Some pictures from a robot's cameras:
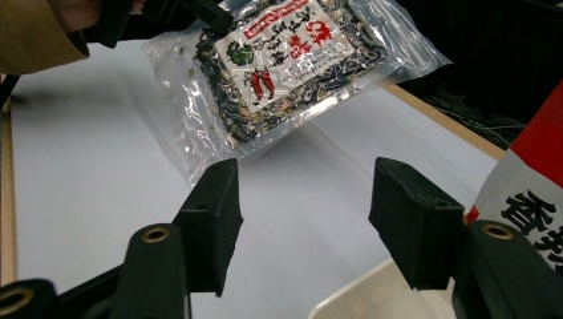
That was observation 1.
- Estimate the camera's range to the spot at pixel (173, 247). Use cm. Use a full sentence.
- The range from the camera to the spot at pixel (173, 247) is 6.1 centimetres.
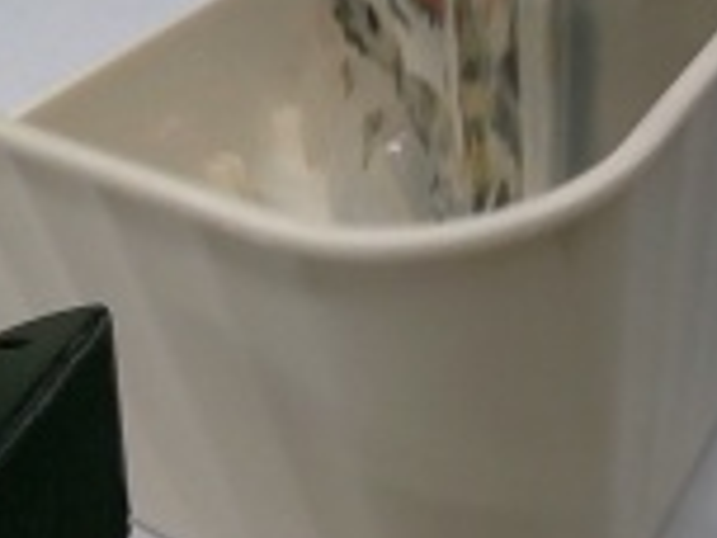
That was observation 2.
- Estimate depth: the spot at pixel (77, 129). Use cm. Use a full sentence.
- In camera coordinates, the spot at pixel (77, 129) has a depth of 21.4 centimetres.
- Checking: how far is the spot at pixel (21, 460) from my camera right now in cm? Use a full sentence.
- The distance from the camera to the spot at pixel (21, 460) comes out to 7.4 centimetres.
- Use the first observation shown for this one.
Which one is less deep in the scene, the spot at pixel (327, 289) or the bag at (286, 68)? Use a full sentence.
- Of the spot at pixel (327, 289) and the bag at (286, 68), the one in front from the camera's view is the spot at pixel (327, 289).
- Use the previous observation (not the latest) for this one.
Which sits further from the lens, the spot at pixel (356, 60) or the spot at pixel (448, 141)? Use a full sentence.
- Comparing the spot at pixel (356, 60) and the spot at pixel (448, 141), the more distant object is the spot at pixel (448, 141).
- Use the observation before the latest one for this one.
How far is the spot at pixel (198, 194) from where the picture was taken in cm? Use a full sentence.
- The depth of the spot at pixel (198, 194) is 7.7 centimetres.
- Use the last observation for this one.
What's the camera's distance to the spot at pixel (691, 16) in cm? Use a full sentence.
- Relative to the camera, the spot at pixel (691, 16) sits at a depth of 21.0 centimetres.
